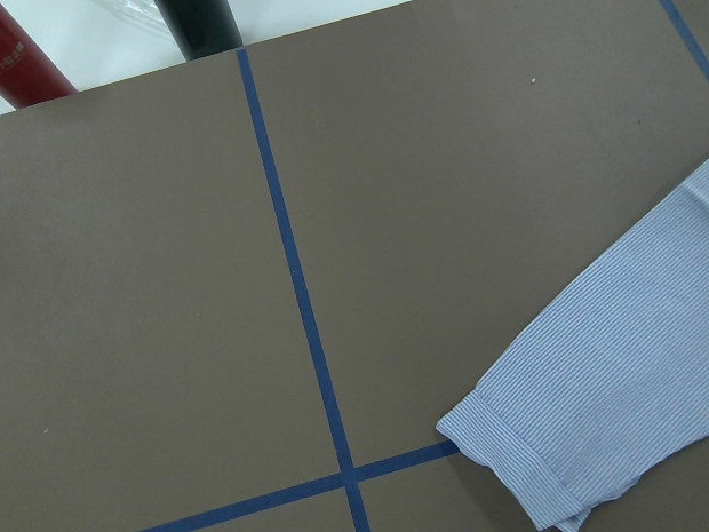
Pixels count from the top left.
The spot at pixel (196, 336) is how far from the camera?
~430 mm

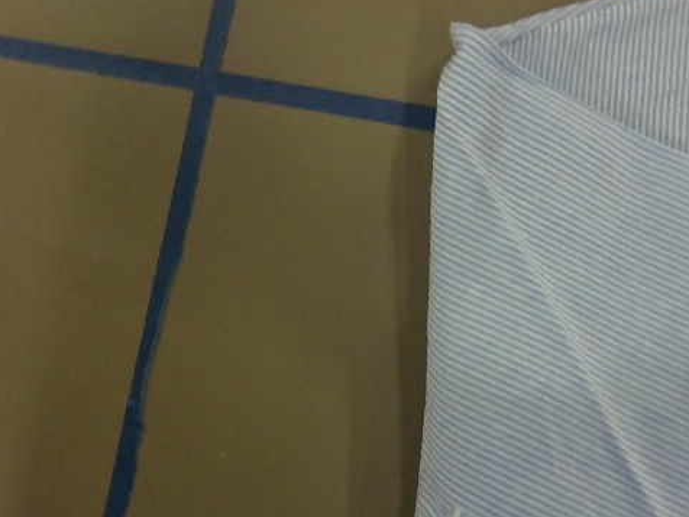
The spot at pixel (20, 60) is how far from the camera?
~307 mm

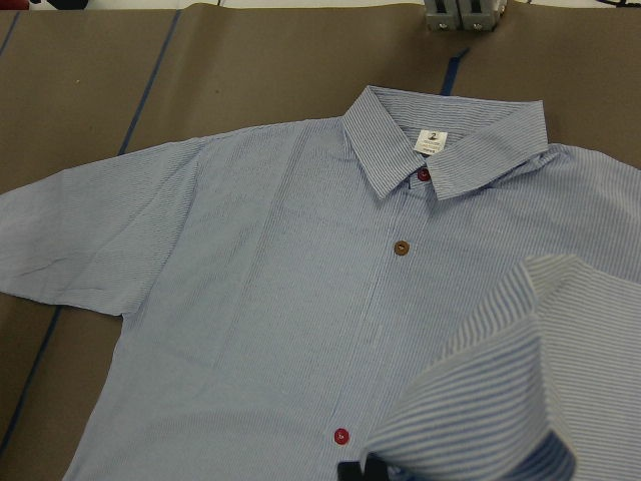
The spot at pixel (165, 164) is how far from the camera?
~569 mm

